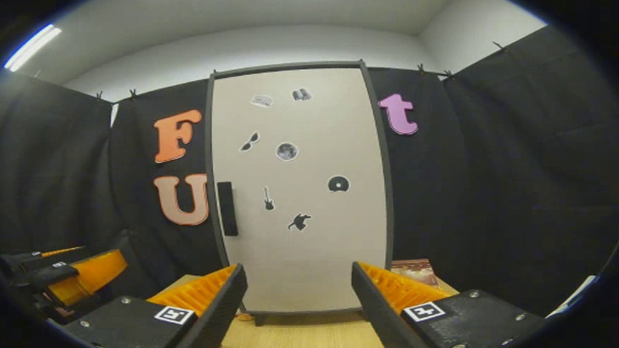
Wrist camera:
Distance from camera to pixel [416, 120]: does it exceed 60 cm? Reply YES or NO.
YES

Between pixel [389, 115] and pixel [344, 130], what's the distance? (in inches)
30

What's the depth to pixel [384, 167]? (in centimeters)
42

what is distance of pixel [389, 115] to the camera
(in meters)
1.06

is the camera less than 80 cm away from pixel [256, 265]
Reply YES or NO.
YES

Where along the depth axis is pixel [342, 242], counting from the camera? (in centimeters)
42

